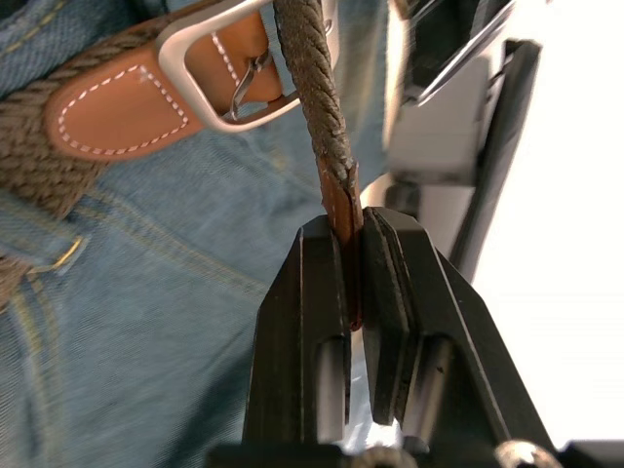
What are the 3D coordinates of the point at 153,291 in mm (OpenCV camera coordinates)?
(-81, 30, 190)

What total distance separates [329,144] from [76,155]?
9.1cm

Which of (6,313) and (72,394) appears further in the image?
(72,394)

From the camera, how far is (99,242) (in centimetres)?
15.5

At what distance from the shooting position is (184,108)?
12.3 cm

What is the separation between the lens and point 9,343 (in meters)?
0.13

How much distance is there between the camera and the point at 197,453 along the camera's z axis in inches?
9.12

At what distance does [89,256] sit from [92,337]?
1.47 inches

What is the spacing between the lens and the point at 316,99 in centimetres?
7.6

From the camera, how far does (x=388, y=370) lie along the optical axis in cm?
6.3

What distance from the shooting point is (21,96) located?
105 millimetres

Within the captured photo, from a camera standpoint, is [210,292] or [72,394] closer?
[72,394]

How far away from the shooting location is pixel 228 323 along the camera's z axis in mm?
253

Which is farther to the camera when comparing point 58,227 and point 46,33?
point 58,227

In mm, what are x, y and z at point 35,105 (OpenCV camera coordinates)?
(-80, -36, 108)

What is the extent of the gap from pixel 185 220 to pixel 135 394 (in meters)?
0.09

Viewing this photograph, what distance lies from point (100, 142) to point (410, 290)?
0.359 ft

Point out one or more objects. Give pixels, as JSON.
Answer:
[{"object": "silver buckle", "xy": [245, 59]}]
